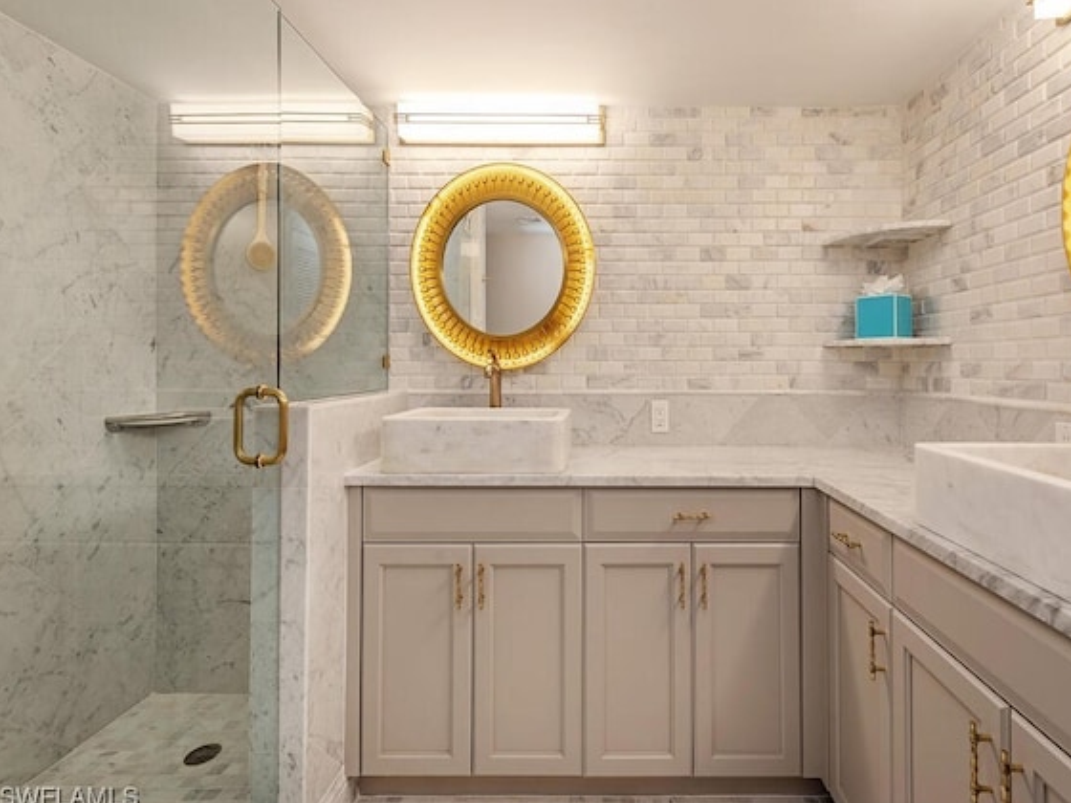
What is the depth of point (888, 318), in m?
2.455
